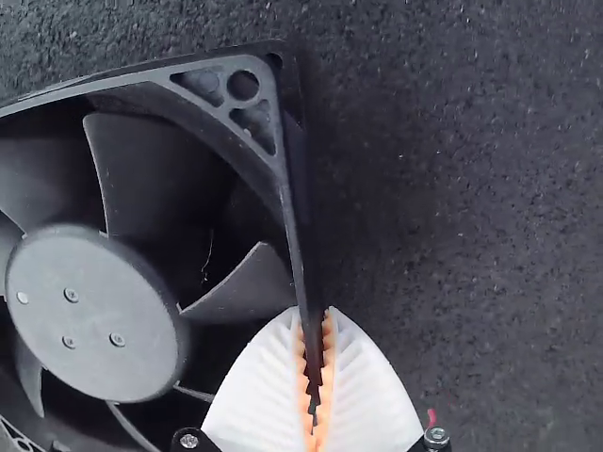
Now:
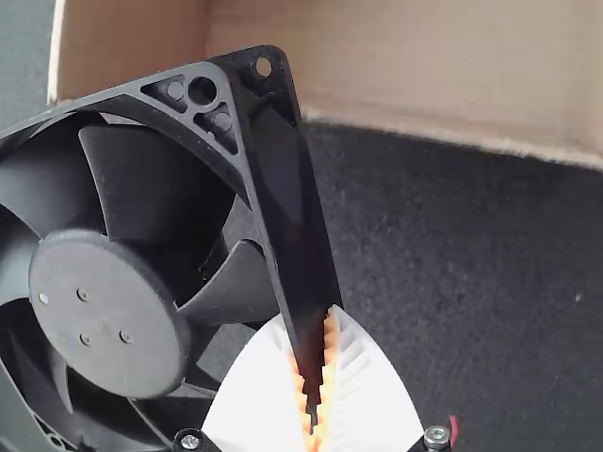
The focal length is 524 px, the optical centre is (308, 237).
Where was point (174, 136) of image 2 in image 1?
on the gripper
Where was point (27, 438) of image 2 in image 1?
out of view
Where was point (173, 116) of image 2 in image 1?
moved
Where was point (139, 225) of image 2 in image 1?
moved
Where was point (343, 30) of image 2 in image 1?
out of view
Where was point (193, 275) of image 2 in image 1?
moved
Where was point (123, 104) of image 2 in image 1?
on the gripper
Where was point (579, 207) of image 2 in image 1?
out of view
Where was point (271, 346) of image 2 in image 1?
moved
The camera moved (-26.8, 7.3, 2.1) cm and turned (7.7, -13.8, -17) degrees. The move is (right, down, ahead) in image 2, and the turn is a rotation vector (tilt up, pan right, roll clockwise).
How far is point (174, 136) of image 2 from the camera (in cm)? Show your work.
In image 1: it moves with the camera, so can't triangulate
Estimated depth ≈ 11.3 cm
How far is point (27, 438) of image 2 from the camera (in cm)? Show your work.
In image 1: out of view, so can't triangulate
Estimated depth ≈ 38.5 cm
